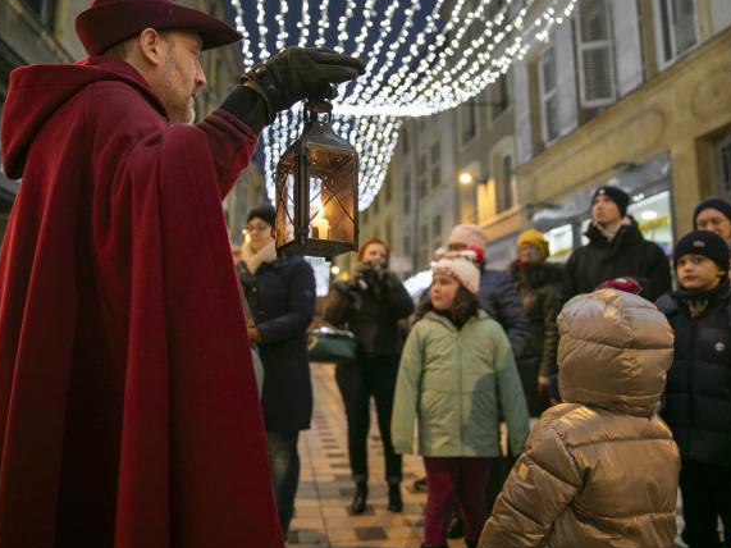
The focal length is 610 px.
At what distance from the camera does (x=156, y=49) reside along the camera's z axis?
4.79 ft

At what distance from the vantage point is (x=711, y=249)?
314 cm

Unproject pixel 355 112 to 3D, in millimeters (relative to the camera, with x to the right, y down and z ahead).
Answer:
(-171, -2724, 10202)

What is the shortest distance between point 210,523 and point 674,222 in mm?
10105

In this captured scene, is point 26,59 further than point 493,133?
No

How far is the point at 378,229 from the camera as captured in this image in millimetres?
37994

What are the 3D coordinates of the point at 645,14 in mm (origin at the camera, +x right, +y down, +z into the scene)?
(4849, -4483, 10431)

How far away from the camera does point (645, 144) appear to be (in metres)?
10.4

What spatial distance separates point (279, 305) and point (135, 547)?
2933 mm

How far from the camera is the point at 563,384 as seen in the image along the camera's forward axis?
2230mm

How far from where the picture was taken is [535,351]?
4.79 m

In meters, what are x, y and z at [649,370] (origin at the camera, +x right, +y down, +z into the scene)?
(0.99, 0.34, 2.12)

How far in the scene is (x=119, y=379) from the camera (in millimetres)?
1192

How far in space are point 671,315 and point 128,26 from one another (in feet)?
9.57

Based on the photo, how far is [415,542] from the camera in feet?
12.6

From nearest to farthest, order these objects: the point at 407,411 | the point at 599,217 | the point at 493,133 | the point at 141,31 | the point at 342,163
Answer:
the point at 141,31 < the point at 342,163 < the point at 407,411 < the point at 599,217 < the point at 493,133

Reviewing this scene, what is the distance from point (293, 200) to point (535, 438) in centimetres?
120

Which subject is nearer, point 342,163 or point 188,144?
point 188,144

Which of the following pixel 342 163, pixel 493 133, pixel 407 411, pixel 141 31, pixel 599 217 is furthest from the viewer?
pixel 493 133

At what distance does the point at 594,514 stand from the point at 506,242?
1510 cm

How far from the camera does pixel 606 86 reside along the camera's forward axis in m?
11.8

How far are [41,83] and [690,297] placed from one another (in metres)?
3.04

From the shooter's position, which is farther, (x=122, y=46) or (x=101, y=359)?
(x=122, y=46)
